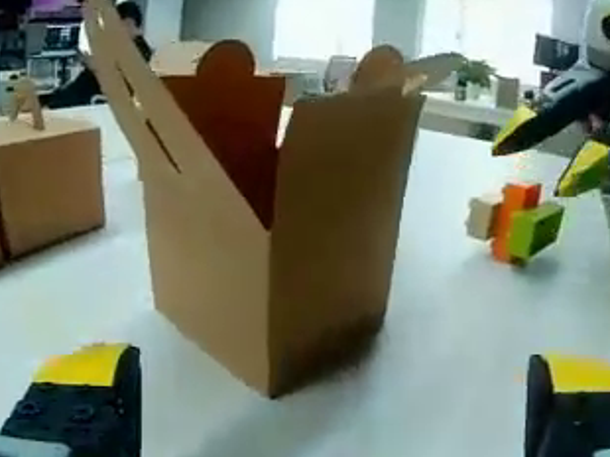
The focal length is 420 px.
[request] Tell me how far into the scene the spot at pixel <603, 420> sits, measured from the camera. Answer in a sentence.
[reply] The spot at pixel <603, 420> lies at roughly 6.6 cm from the camera.
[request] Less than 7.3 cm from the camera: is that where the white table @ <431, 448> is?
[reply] Nope
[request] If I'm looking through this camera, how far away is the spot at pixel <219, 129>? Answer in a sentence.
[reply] The spot at pixel <219, 129> sits 22.2 cm from the camera.
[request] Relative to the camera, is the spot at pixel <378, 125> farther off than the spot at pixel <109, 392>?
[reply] Yep
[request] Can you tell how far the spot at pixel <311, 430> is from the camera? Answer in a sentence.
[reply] Looking through the camera, the spot at pixel <311, 430> is about 16.0 cm away.
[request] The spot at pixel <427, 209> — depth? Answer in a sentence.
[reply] From the viewpoint of this photo, the spot at pixel <427, 209> is 41.7 cm away.
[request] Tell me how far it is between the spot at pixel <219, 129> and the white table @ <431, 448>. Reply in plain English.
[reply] Straight-line distance, the spot at pixel <219, 129> to the white table @ <431, 448>: 19.1 cm.
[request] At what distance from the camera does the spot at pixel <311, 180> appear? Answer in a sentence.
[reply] The range from the camera to the spot at pixel <311, 180> is 13.8 cm.
